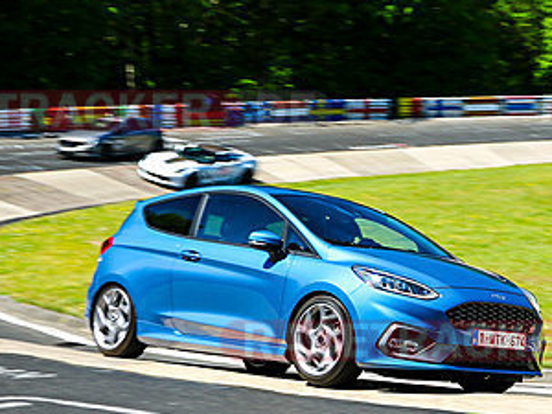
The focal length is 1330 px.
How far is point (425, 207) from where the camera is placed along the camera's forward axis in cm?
3054

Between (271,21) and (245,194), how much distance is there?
204ft

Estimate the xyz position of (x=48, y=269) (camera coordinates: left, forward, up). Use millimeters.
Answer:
(3511, 21450, -966)

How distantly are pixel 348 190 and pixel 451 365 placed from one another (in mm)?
24873

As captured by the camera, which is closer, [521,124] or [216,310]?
[216,310]

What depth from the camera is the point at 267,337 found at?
10739mm

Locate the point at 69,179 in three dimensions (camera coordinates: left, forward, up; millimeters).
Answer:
(5162, 34434, 711)

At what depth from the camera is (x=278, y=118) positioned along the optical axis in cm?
5541

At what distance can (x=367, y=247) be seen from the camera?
422 inches

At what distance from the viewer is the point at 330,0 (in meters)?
71.7

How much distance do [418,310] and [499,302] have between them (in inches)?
31.2

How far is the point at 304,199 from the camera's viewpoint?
1152 centimetres

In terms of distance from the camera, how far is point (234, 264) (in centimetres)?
1109

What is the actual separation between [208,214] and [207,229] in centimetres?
15

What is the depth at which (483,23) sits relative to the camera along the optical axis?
7382 centimetres

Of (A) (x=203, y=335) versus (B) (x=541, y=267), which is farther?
(B) (x=541, y=267)

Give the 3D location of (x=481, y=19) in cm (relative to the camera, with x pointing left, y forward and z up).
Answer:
(-1149, 7377, 1058)

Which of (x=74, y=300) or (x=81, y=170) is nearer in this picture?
(x=74, y=300)

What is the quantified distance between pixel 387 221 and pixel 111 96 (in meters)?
49.2

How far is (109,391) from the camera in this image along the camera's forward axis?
9.53 metres

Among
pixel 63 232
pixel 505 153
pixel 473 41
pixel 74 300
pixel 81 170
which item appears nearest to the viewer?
pixel 74 300

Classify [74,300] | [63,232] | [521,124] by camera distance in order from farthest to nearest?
[521,124] → [63,232] → [74,300]

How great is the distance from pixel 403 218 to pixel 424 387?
57.1 feet
